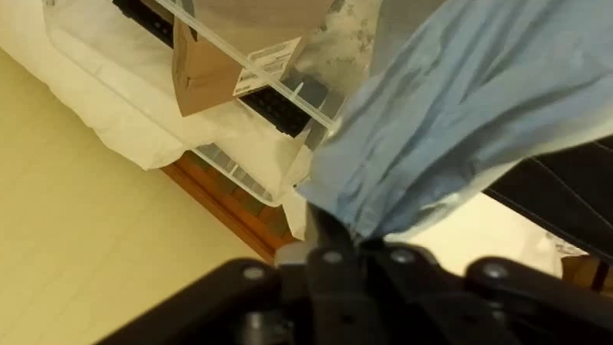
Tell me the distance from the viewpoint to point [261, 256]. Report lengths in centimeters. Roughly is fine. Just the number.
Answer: 164
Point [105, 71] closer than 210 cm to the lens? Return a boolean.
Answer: True
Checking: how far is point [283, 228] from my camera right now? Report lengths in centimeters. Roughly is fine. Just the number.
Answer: 165
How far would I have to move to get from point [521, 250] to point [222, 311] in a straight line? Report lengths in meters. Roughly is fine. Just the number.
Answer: 0.94
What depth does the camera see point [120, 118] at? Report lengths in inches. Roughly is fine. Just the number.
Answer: 49
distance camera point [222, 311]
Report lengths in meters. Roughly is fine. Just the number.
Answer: 0.11
